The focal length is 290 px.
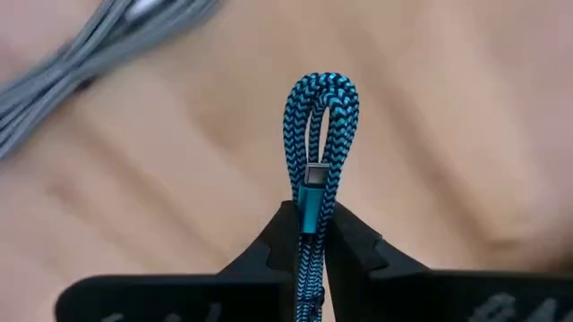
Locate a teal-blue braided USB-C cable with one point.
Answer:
(320, 116)

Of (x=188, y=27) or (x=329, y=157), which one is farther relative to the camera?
(x=188, y=27)

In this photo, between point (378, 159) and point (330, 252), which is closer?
point (330, 252)

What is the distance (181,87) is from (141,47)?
0.98 inches

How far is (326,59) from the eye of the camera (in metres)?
0.15

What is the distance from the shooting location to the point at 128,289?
0.116 feet

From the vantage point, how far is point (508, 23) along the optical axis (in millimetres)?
147

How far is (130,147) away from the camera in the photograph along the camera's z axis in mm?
157

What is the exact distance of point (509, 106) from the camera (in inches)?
6.45

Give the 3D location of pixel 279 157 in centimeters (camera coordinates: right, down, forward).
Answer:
(-0.3, -0.3, 16.5)

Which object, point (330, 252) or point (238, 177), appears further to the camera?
point (238, 177)

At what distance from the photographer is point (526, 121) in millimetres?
168

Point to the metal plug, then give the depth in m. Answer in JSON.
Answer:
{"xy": [312, 182], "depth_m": 0.089}

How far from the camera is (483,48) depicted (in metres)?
0.15

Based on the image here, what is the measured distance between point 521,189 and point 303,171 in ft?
0.57

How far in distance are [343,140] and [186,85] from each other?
9.7 centimetres

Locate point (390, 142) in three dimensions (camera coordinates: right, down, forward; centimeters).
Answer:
(6.0, -1.2, 16.7)

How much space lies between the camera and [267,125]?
0.16 meters

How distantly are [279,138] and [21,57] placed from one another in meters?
0.13
